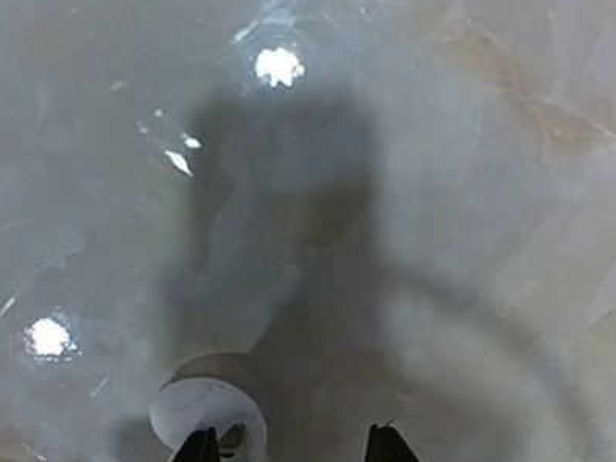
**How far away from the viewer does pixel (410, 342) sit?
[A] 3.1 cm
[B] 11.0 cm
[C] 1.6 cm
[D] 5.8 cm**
[B] 11.0 cm

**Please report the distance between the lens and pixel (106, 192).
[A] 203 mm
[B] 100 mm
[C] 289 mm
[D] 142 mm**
[B] 100 mm

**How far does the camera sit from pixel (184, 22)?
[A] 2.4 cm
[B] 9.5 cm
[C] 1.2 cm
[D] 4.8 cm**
[B] 9.5 cm

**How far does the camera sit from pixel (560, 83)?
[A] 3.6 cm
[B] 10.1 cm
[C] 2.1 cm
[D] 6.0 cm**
[B] 10.1 cm

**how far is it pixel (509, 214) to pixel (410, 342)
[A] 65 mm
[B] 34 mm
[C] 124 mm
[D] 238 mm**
[B] 34 mm

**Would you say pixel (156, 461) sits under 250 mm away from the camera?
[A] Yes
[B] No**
[A] Yes

